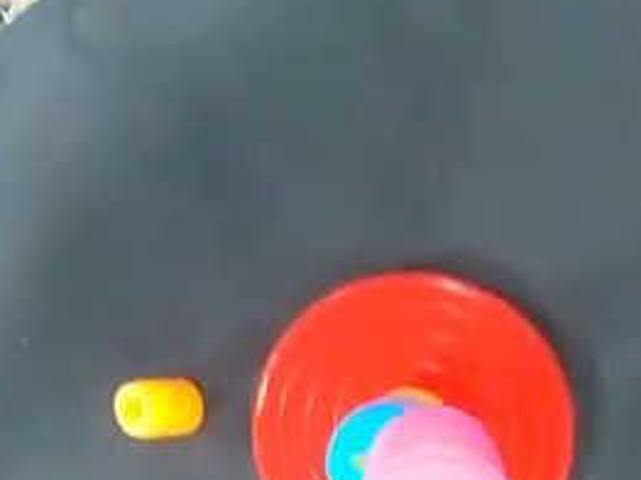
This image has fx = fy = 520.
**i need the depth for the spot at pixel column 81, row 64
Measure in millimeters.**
It's roughly 414 millimeters from the lens.

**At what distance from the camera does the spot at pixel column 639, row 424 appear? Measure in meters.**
0.229 meters, roughly.

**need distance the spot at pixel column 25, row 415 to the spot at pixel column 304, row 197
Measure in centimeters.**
My estimate is 26.7 centimeters.

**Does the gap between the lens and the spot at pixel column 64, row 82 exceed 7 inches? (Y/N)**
Y

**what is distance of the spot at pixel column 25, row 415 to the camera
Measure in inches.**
I'd say 13.2 inches.

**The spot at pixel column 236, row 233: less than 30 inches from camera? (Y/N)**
Y

